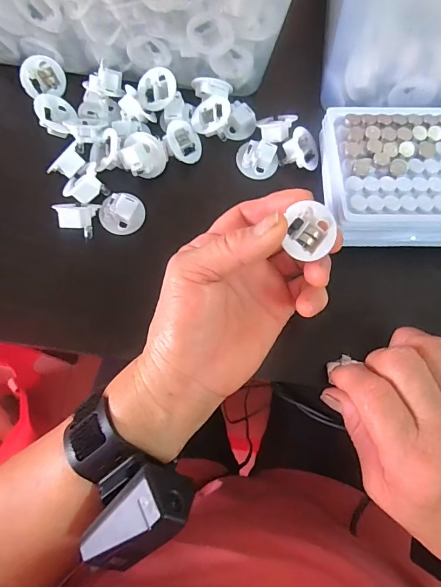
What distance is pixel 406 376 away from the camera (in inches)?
8.63

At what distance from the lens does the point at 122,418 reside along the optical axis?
0.760 ft

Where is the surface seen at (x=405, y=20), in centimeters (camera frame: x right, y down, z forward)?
(13.5, -20.0, 29.2)

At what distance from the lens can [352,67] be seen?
0.30 m

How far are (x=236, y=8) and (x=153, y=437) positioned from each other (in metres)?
0.28

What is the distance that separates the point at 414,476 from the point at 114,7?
13.29 inches

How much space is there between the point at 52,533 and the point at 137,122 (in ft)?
0.96

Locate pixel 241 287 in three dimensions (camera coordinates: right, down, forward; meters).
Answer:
(0.013, -0.004, 0.251)

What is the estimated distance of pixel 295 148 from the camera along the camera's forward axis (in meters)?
0.30

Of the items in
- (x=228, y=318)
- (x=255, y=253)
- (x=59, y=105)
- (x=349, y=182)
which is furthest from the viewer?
(x=59, y=105)

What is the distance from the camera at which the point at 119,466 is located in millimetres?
234

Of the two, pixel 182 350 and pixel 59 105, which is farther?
pixel 59 105

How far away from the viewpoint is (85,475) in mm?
234

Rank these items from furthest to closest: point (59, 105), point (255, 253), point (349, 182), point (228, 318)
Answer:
point (59, 105), point (349, 182), point (228, 318), point (255, 253)

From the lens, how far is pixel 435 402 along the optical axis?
0.21 m

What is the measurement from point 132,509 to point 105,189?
0.22 m

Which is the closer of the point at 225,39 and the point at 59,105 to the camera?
the point at 225,39

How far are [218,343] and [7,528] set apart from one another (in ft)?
0.55

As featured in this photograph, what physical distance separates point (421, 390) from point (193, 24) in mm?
279

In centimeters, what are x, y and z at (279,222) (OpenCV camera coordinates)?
(3.1, -3.8, 20.9)

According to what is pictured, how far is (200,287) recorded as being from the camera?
0.22 meters

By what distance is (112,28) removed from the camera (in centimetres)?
28.8

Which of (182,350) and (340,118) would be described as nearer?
(182,350)
